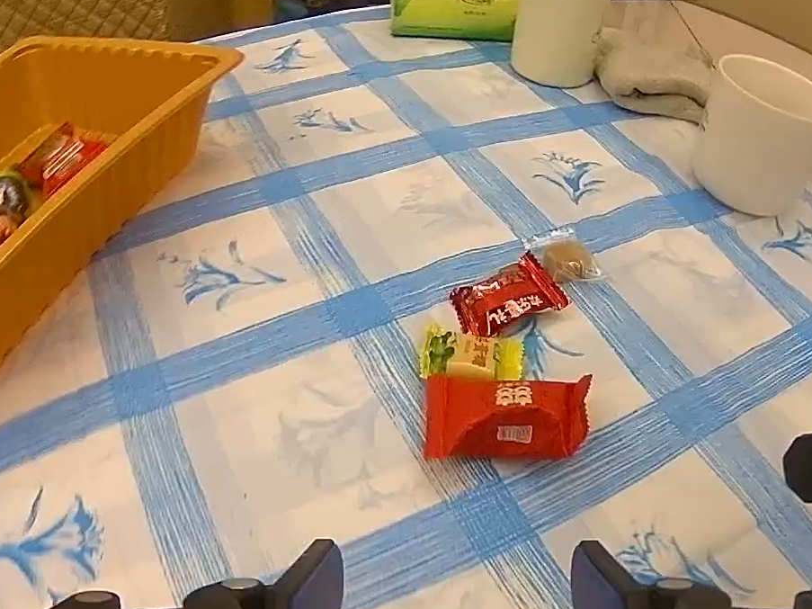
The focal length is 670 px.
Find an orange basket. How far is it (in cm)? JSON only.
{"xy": [132, 94], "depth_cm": 37.9}
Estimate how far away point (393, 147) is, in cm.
40.7
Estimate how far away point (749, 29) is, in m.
0.653
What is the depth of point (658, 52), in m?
0.485
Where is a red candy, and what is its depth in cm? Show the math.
Pixel: (472, 419)
Opposite edges: (426, 417), (586, 416)
Apparent span = √((586 - 426)² + (417 - 416)²) = 160 px
Real span ≈ 6.3 cm
Depth = focal length · real span / apparent span = 670 · 6.3 / 160 = 26.4 cm
